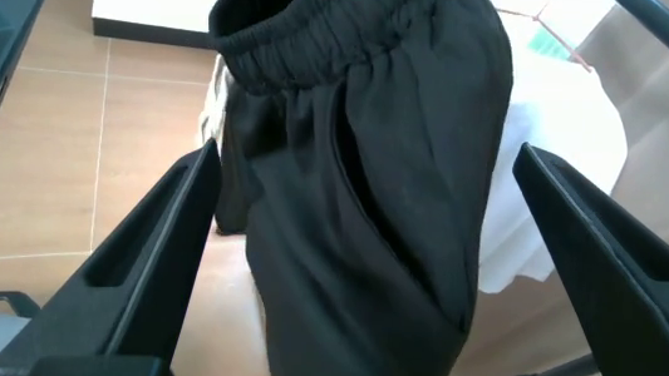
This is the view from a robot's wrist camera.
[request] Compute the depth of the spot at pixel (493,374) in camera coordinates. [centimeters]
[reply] 90.8 cm
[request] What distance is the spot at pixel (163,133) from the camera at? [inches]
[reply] 64.4 in
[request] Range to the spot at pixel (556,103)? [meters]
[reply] 0.581 m
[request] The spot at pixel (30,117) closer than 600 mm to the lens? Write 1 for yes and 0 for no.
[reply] 0
